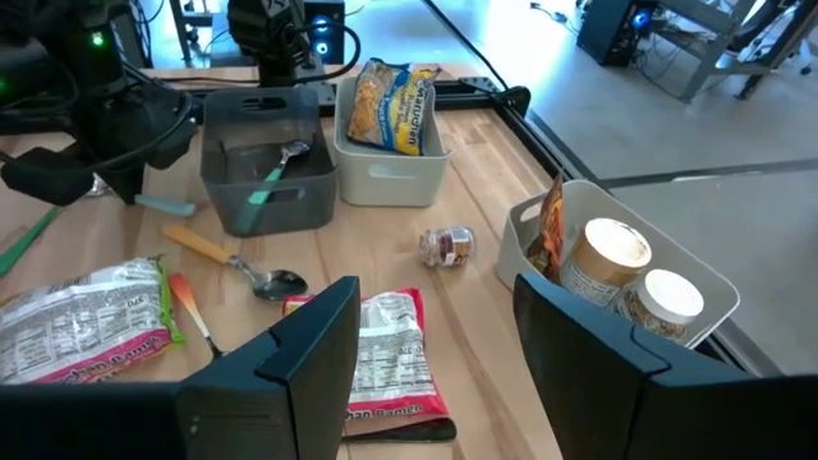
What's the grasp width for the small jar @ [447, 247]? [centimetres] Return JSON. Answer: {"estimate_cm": 4.3}
